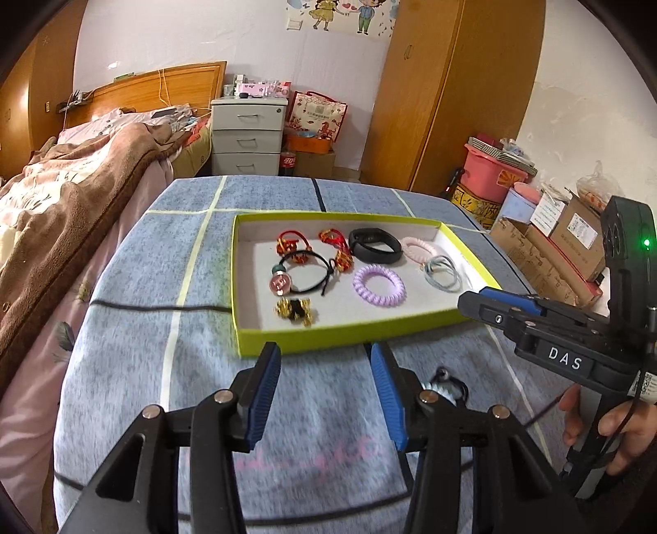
Q: Guess how far point (177,162) is from the lens. Answer in mm. No need to be exact.
A: 801
Q: Guess how far point (462,413) is from the lens. Answer in mm. No need to be exact.
A: 67
Q: Guess how far point (177,310) is from the lens. Answer in mm. No need to be exact.
A: 185
